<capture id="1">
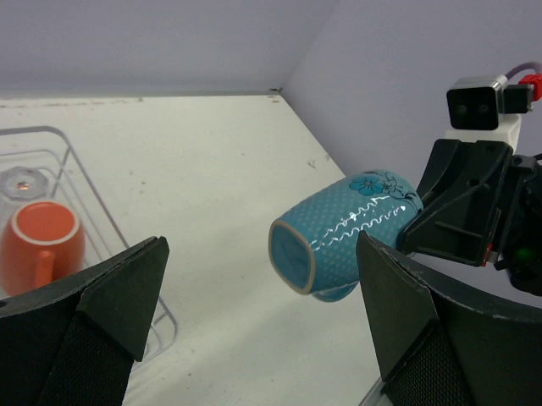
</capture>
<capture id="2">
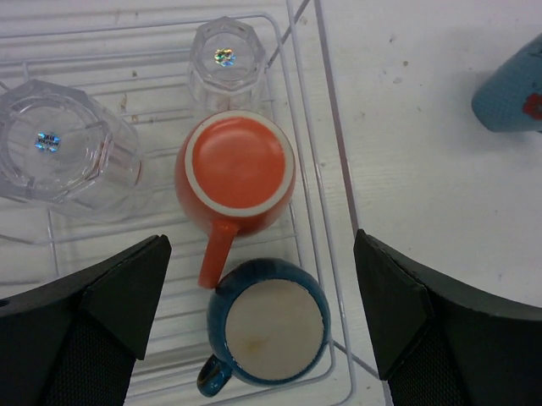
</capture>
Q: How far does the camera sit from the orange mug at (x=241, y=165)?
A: 6.8 in
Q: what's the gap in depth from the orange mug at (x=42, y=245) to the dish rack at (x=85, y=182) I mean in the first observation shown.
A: 7.8 in
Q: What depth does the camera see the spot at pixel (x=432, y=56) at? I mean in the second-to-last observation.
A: 29.4 in
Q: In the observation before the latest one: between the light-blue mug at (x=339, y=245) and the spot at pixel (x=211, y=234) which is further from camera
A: The spot at pixel (x=211, y=234)
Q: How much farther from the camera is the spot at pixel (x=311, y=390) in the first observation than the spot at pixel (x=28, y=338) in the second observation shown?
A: 16.9 in
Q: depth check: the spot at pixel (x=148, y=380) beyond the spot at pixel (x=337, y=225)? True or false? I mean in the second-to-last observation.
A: True
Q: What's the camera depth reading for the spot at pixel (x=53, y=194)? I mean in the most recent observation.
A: 6.8 in
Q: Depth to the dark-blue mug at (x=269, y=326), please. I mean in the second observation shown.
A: 8.2 in
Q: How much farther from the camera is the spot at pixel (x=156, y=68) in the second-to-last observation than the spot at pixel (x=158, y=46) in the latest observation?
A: 15.8 in
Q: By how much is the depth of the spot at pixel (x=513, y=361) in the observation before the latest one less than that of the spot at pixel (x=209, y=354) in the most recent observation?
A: 9.1 in
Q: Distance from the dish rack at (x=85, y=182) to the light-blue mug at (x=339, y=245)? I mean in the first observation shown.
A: 18.0 in
